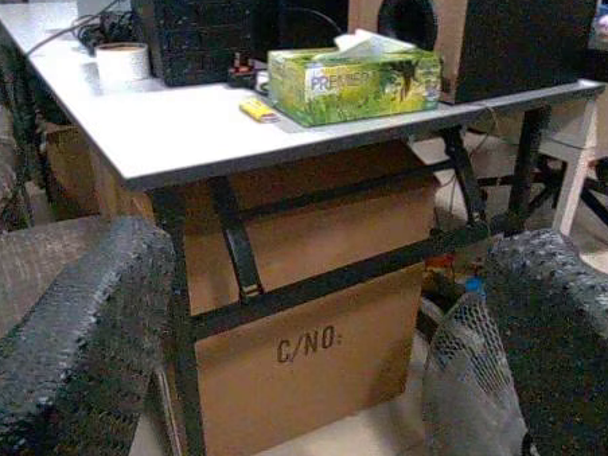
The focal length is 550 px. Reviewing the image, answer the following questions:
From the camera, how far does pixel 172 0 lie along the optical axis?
2.468 ft

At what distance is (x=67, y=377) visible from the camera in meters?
0.063

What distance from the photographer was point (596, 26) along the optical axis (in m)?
0.938

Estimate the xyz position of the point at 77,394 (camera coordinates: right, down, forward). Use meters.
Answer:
(-0.027, 0.020, 0.065)

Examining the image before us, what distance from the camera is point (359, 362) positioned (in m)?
1.111

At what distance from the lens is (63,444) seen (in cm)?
6.2

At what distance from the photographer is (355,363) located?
1.109 metres

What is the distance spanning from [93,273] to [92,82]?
840 mm

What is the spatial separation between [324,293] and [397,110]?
0.271 metres

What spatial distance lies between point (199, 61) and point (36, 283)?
17.13 inches

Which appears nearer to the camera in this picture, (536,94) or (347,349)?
(536,94)

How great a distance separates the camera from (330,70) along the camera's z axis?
0.615 m

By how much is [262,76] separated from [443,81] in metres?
0.281

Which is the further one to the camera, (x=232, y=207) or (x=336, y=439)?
(x=336, y=439)

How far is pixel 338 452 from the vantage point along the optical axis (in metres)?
1.103

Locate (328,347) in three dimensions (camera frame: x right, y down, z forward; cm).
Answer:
(4.6, 22.5, 104.2)
